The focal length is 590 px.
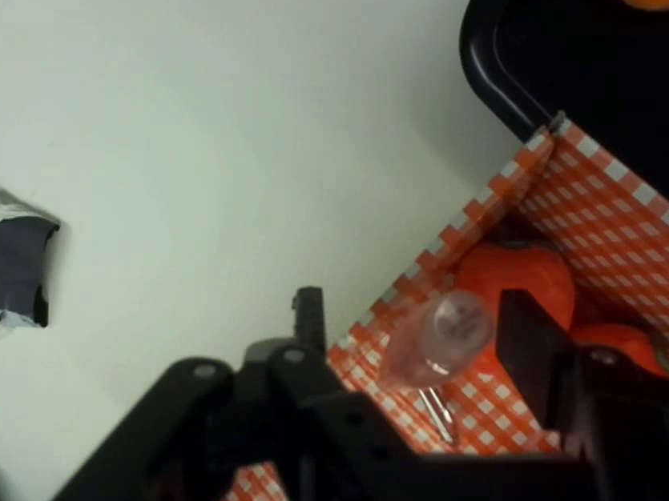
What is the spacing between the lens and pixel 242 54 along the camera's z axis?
28.5 centimetres

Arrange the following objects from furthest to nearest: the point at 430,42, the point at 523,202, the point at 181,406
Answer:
1. the point at 430,42
2. the point at 523,202
3. the point at 181,406

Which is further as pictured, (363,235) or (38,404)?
(38,404)

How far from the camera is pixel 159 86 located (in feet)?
0.960

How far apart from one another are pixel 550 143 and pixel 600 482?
11.4 centimetres

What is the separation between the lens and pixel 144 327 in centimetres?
31.2

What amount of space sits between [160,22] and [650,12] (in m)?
0.223

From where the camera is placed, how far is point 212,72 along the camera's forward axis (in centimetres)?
28.8

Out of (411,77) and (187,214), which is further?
(187,214)

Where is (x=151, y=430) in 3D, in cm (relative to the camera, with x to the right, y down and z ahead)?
(-3.1, 3.1, 9.9)

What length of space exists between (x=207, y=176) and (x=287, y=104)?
0.055 metres

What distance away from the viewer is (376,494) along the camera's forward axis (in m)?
0.078

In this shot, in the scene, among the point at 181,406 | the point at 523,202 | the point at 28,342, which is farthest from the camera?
the point at 28,342

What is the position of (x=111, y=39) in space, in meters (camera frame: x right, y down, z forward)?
(-0.114, -0.108, 0.293)

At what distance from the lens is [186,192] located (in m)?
0.298

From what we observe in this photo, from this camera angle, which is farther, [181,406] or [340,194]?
[340,194]

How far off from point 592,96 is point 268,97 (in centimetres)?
14.7

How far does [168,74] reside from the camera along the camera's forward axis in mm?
291

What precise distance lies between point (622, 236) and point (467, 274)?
5.6 cm

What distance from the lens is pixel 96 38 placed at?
29.4cm

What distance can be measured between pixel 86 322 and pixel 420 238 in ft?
0.612

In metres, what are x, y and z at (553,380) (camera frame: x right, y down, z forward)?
(0.049, 0.029, 0.136)

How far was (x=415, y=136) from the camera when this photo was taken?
0.278 metres
